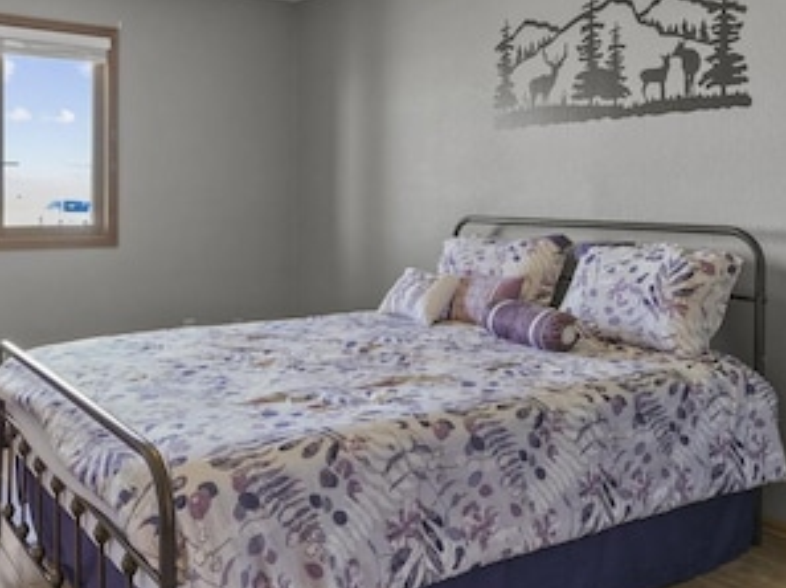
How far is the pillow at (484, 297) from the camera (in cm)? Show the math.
Edges: (451, 297), (521, 297)
True size ≈ 28.3 cm
Size in the image = 521 - 451 = 70 px
Focal length ≈ 840 px
Distance from the camera = focal length × true size / size in the image = 840 × 28.3 / 70 = 339.6 cm
